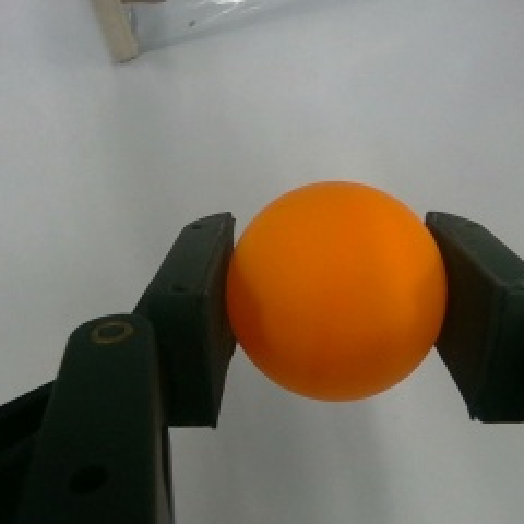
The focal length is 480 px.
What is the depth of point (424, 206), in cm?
18.2
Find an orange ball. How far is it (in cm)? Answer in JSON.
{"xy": [337, 267], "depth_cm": 8.4}
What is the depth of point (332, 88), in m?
0.19
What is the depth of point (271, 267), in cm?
8.7
